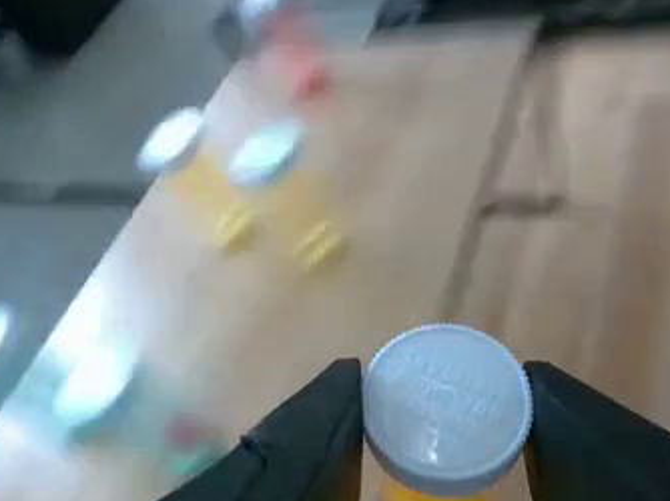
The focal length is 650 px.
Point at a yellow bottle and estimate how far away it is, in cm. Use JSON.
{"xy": [177, 157], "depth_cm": 27.7}
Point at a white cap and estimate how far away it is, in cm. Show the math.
Pixel: (444, 383)
Edges: (447, 325), (447, 495)
Apparent span = 495 − 325 = 170 px
True span ≈ 2.5 cm
Distance = focal length × true span / apparent span = 650 × 2.5 / 170 = 9.6 cm
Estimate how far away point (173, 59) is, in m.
2.600
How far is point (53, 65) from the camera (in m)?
2.939
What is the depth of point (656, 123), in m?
0.484
